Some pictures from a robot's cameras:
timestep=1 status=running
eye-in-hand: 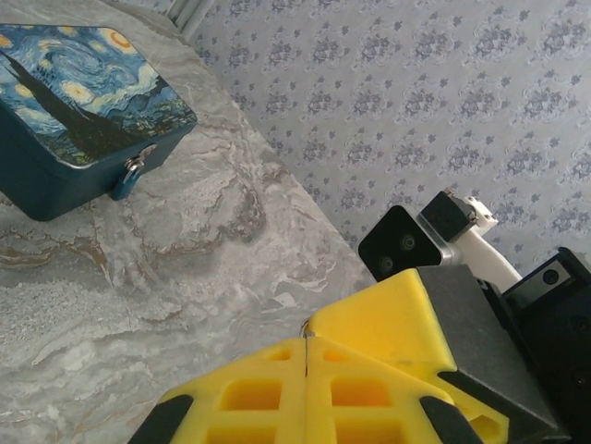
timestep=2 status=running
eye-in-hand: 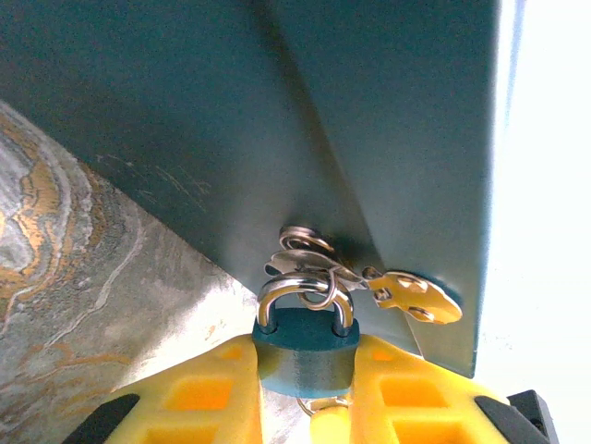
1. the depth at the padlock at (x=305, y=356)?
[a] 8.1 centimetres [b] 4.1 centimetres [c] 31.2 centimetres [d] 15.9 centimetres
a
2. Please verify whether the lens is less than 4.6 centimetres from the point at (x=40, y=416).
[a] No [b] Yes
a
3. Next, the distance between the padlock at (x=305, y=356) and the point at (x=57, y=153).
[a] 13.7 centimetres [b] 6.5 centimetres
b
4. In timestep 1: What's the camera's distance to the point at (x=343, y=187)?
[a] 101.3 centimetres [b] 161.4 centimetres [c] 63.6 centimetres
c
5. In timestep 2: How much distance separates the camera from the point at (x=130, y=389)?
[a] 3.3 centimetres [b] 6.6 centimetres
b
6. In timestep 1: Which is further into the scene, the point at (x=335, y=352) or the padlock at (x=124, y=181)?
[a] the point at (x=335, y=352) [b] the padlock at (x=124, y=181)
b
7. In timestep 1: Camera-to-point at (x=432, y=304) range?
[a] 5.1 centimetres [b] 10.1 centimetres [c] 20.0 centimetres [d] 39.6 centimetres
b
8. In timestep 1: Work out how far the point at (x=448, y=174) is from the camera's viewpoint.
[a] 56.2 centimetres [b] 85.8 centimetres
a
